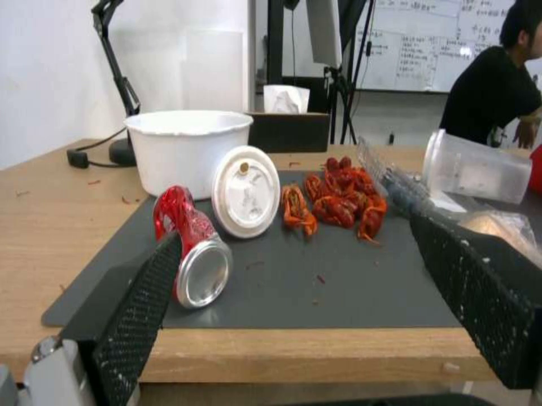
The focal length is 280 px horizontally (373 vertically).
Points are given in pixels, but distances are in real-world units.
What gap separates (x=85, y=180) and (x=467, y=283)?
24.65 inches

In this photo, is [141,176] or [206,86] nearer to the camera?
[141,176]

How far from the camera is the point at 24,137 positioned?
816mm

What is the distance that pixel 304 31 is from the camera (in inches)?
97.40

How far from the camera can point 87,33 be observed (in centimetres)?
74.8

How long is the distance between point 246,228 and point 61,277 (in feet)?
0.686

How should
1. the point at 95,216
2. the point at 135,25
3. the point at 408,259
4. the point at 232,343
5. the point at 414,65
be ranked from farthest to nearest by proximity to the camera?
the point at 414,65, the point at 135,25, the point at 95,216, the point at 408,259, the point at 232,343

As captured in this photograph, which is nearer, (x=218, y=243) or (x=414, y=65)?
(x=218, y=243)

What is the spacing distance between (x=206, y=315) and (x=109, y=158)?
0.526 m

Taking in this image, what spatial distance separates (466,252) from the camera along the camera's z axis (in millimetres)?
84

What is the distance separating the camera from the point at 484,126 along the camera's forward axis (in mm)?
1650

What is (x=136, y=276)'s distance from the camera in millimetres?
85

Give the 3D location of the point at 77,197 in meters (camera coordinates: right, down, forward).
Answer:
(-0.334, -0.012, 0.474)

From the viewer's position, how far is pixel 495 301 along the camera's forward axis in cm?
7.3

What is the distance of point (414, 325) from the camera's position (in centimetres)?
24.8

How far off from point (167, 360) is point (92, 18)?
81.0 centimetres

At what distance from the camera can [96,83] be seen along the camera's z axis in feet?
2.570

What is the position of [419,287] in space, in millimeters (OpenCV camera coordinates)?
(160, 66, 293)

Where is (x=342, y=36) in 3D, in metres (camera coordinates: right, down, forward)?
(0.336, -0.587, 1.262)

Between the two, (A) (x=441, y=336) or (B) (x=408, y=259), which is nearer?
(A) (x=441, y=336)

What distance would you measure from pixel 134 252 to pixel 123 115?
59.5cm

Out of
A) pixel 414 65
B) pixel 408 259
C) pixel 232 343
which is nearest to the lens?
pixel 232 343

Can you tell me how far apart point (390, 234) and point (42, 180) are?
2.089 ft
